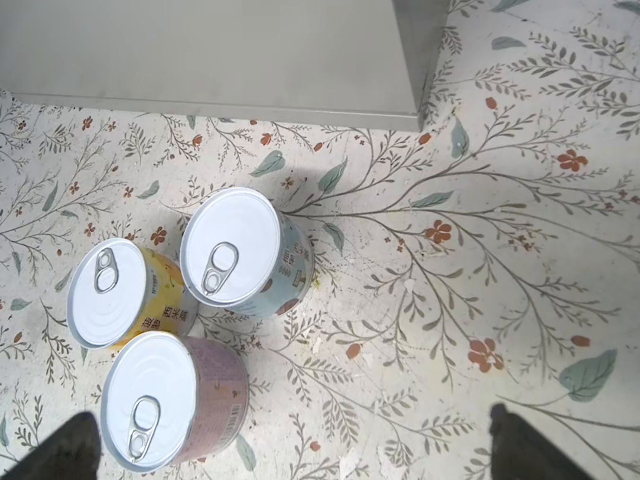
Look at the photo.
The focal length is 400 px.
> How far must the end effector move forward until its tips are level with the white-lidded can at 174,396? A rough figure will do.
11 centimetres
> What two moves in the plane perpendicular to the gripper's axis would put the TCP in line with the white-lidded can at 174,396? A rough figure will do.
left 7 centimetres; down 11 centimetres
